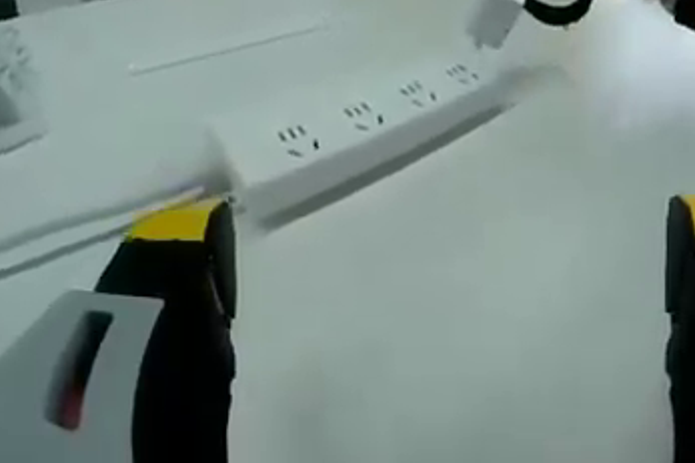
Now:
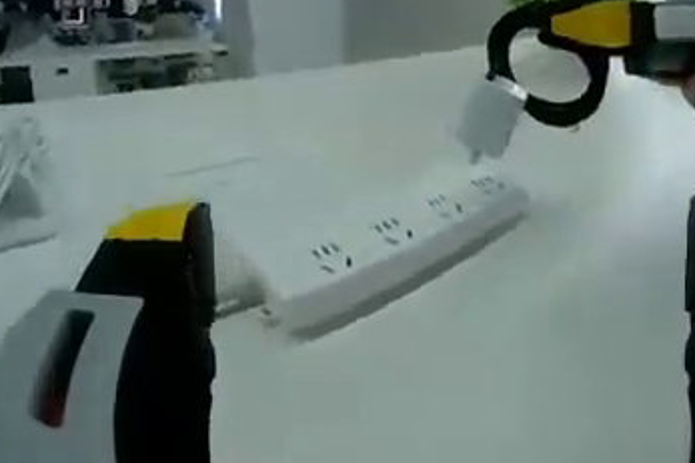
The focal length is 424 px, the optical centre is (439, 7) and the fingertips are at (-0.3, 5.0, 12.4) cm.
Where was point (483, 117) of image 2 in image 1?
[489, 17]
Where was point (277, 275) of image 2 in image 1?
[243, 163]
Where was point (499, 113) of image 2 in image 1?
[502, 14]
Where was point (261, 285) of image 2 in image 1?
[227, 173]
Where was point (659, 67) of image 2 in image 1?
out of view
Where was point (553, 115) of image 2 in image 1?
[548, 16]
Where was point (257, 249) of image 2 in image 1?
[225, 137]
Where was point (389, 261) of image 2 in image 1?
[359, 147]
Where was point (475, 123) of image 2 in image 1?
[483, 21]
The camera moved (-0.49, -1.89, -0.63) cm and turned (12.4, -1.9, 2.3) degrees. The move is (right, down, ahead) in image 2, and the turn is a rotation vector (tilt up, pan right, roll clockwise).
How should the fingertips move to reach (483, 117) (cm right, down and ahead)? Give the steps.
Same point in image 1: (489, 17)
Lens distortion: too large to triangulate
Depth ≈ 26.8 cm
Right of the camera ≈ 2.9 cm
Down from the camera ≈ 7.2 cm
From the fingertips = (right, down, depth) - fingertips = (2.9, 7.2, 26.8) - (-0.3, 5.0, 12.4) = (3.2, 2.2, 14.4) cm
If I closed now, would that point be between the fingertips? no
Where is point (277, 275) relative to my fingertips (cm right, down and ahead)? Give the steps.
Same point in image 1: (243, 163)
Lens distortion: too large to triangulate
Depth ≈ 17.9 cm
Right of the camera ≈ -8.5 cm
Down from the camera ≈ 14.1 cm
From the fingertips = (right, down, depth) - fingertips = (-8.5, 14.1, 17.9) - (-0.3, 5.0, 12.4) = (-8.2, 9.1, 5.5) cm
If I closed now, would that point be between the fingertips? no
